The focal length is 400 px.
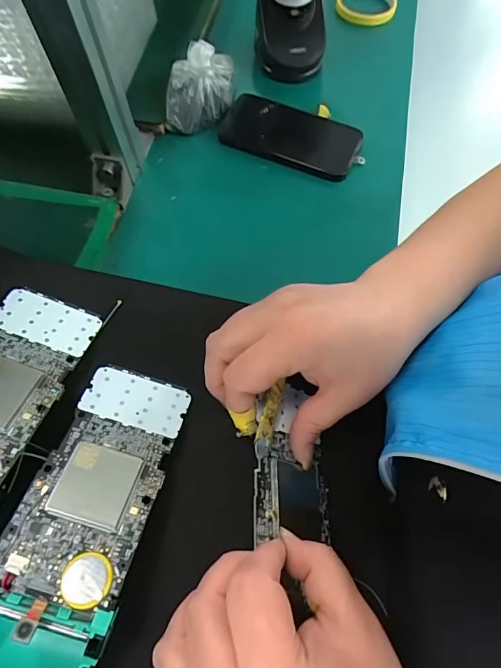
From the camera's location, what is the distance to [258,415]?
23.3 cm

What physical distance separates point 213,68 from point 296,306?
374mm

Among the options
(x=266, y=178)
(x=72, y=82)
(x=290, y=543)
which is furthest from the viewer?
(x=266, y=178)

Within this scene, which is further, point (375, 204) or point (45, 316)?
point (375, 204)

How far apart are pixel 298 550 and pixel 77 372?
0.172 meters

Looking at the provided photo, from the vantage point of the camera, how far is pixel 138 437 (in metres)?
0.248

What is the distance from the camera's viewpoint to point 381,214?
0.516 m

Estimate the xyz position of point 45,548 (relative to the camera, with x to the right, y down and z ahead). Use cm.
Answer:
(-10.7, 11.2, 20.7)

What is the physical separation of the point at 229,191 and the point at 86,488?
344 millimetres

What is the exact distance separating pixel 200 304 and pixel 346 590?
7.72 inches

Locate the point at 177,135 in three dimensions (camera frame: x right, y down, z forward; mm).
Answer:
(-89, -241, 480)

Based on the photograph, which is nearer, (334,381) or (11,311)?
(334,381)

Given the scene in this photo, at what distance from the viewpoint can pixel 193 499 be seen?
10.20 inches

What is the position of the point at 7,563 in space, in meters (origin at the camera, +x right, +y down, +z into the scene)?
(-0.123, 0.116, 0.200)

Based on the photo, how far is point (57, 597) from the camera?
197mm

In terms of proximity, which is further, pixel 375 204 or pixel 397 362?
pixel 375 204

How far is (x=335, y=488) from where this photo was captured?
259 millimetres

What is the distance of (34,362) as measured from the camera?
9.90 inches

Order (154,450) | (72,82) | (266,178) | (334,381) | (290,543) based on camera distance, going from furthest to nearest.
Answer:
(266,178)
(72,82)
(154,450)
(334,381)
(290,543)

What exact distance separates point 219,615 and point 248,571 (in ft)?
0.071

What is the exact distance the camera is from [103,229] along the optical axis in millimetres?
417

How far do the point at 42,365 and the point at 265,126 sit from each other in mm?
390

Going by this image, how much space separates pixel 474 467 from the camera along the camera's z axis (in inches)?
6.69
